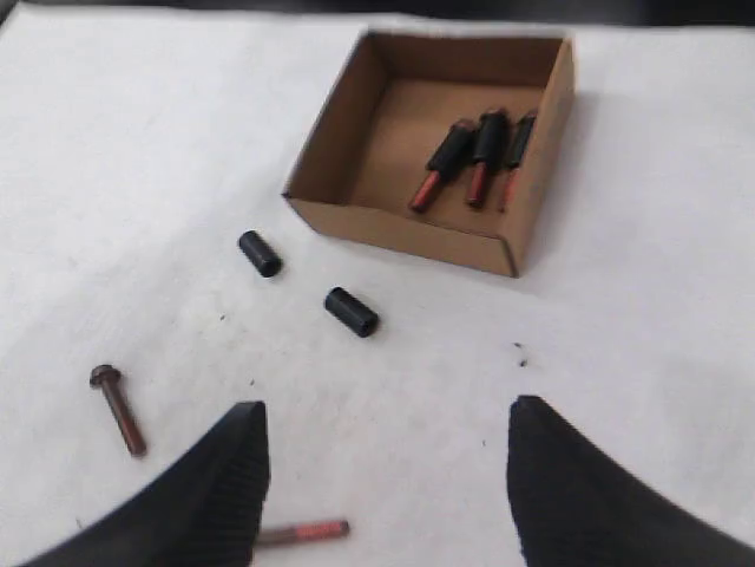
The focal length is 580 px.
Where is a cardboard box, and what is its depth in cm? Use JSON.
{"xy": [401, 225], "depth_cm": 34.4}
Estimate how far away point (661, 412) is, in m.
0.291
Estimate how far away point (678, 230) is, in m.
0.328
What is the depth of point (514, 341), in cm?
32.8
